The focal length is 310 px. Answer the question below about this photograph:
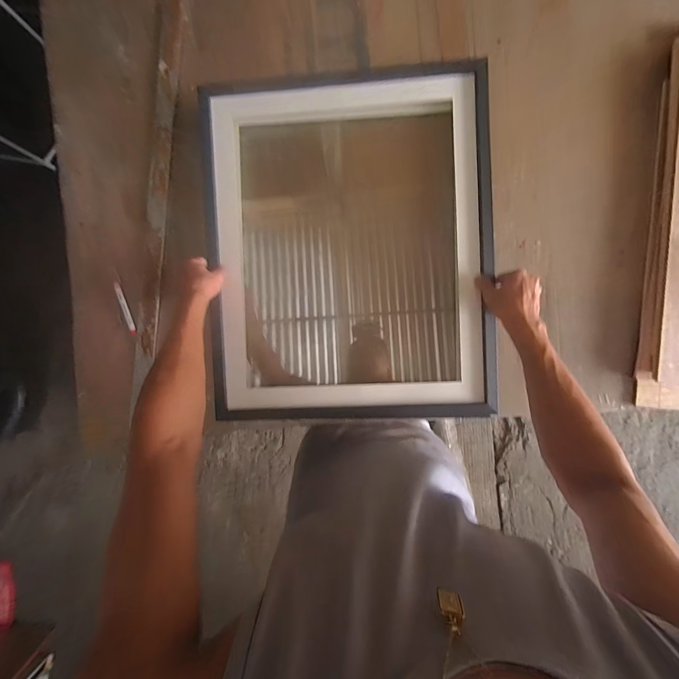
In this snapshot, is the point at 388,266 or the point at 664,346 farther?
the point at 388,266

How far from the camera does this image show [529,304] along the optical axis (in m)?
0.452

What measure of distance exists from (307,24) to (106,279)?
635 mm

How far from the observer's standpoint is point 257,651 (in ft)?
0.526

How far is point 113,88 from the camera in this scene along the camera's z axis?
0.601 metres

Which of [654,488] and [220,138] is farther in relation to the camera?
[654,488]

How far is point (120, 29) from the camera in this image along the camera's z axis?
1.984 feet

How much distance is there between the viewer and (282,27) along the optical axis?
0.591m

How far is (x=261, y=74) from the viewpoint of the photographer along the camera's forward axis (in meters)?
0.594

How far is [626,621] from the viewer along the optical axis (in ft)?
0.561

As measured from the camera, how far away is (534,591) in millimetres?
188

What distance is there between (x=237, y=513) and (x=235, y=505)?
0.044m

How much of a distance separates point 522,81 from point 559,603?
0.767m

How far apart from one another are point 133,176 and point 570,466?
0.881 meters

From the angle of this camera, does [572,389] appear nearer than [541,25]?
Yes

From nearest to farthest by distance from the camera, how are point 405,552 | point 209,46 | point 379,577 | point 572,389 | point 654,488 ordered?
point 379,577 → point 405,552 → point 572,389 → point 209,46 → point 654,488

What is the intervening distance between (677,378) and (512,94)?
0.585 m

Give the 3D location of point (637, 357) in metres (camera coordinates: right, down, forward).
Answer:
(0.539, 0.033, 0.556)

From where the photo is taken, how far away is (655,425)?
1327 mm

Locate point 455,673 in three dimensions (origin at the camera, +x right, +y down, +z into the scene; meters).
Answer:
(0.054, 0.156, 0.144)

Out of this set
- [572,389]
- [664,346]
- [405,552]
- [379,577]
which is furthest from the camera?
[664,346]

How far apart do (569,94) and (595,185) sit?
0.172 metres

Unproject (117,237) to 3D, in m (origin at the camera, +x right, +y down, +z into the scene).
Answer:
(-0.451, -0.208, 0.625)
